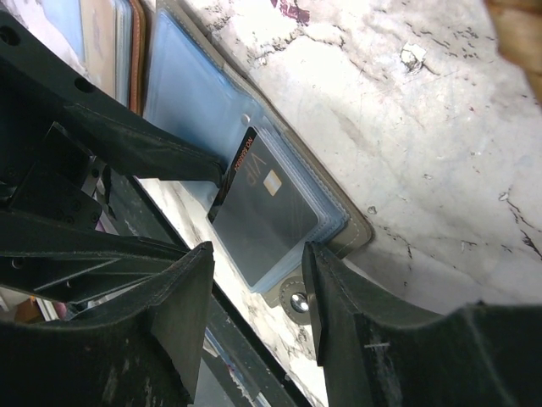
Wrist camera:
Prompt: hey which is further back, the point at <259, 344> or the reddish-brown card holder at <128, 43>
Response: The point at <259, 344> is further.

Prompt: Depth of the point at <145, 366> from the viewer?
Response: The depth is 7.1 centimetres.

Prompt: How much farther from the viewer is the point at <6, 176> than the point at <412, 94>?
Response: It's 5.0 centimetres deeper.

